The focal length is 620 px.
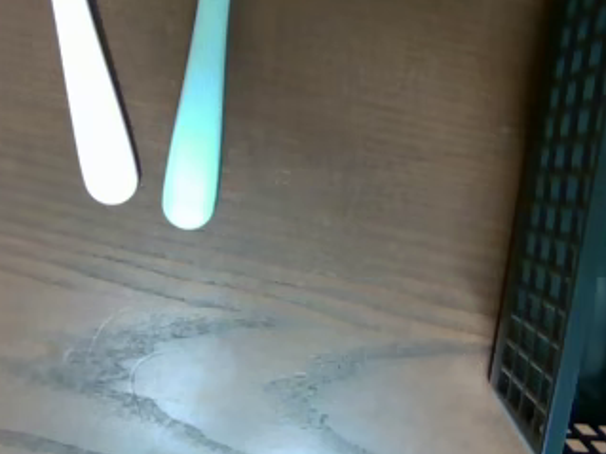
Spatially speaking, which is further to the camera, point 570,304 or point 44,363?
point 44,363

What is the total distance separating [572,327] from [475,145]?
0.101 meters

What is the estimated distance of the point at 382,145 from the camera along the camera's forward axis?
0.273 meters

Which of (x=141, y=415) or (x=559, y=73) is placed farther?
(x=141, y=415)

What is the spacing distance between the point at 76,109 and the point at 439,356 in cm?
19.3

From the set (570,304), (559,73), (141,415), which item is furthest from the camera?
(141,415)

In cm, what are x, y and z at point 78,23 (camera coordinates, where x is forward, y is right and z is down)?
(25.5, -9.1, -8.2)

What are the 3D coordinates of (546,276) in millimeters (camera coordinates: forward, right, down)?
(236, 94, 19)

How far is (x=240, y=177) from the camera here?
269 mm

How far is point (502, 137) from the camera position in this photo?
27.6 cm

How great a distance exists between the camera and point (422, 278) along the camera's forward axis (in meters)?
0.280

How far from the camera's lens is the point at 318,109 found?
269 mm

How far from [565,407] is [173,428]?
0.553ft

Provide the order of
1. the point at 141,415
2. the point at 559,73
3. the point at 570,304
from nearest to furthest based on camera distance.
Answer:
1. the point at 570,304
2. the point at 559,73
3. the point at 141,415

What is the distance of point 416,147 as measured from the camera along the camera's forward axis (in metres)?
0.274

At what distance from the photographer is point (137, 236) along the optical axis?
269 millimetres

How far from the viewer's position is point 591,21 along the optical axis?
22.8 centimetres

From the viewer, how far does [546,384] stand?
0.218 metres

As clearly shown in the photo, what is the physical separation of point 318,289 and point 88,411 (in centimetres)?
11.7

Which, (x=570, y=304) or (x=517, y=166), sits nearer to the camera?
(x=570, y=304)

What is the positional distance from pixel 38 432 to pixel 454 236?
8.17 inches

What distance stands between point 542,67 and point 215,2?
0.467 ft

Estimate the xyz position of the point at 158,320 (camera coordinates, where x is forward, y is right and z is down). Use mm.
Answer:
(273, -64, 41)
